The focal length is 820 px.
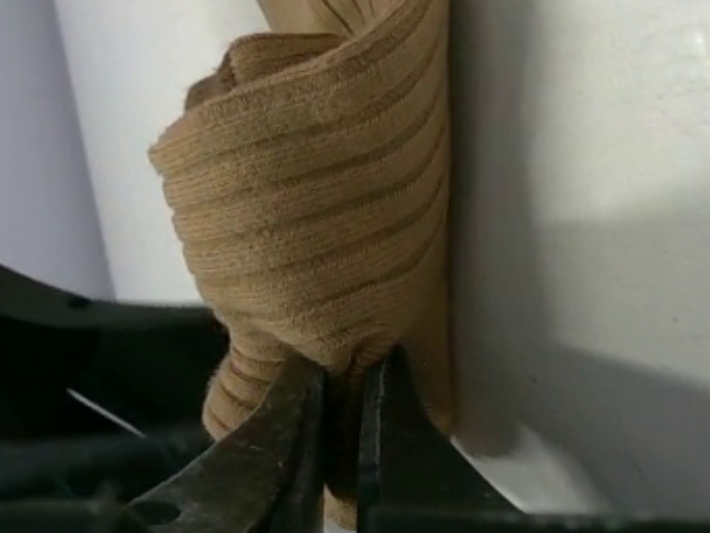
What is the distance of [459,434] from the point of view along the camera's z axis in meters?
0.163

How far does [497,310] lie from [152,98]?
0.290m

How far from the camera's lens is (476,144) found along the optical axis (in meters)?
0.135

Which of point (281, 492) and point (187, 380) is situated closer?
point (281, 492)

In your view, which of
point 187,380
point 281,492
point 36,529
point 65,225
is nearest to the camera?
point 36,529

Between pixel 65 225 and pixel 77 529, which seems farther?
pixel 65 225

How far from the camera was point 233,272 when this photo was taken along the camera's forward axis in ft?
0.431

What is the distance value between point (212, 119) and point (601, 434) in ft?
0.244

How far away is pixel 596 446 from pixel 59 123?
76.2 cm

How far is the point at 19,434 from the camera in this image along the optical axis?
0.237 m

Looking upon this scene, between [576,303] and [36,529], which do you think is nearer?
[36,529]

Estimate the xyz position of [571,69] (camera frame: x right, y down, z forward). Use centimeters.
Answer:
(2.9, -2.7, 10.9)

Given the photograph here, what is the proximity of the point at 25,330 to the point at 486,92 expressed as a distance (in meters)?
0.168

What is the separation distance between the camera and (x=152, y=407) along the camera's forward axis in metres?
0.243

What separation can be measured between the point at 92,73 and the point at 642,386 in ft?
1.775

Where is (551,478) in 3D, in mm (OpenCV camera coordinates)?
(33, 35, 136)

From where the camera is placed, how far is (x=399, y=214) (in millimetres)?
131

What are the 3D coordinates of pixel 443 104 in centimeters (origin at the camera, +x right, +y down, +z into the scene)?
(1.4, -2.6, 13.2)

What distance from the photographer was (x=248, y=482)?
8.4 cm

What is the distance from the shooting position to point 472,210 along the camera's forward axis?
141 mm

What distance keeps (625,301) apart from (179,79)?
0.257m

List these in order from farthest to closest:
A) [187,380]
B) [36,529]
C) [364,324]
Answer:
1. [187,380]
2. [364,324]
3. [36,529]

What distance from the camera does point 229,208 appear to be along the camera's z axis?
12.7 cm
